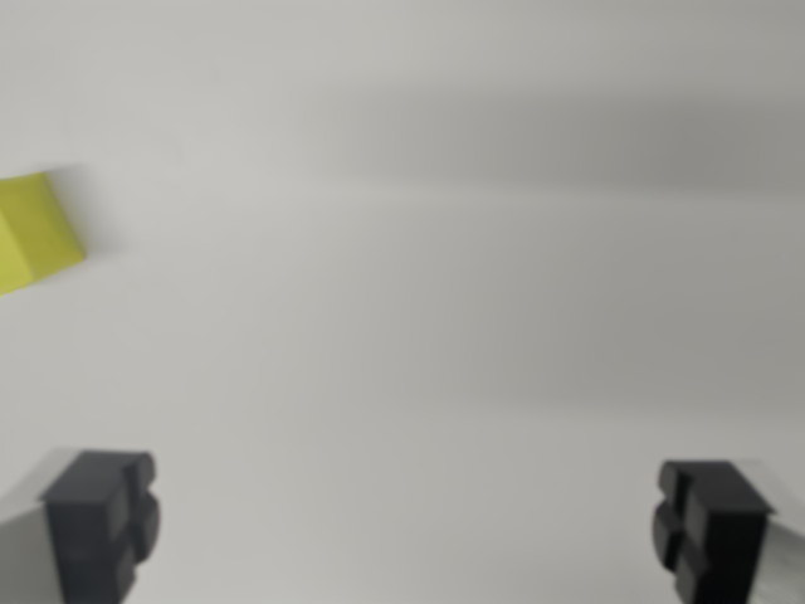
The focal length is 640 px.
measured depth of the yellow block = 334 mm
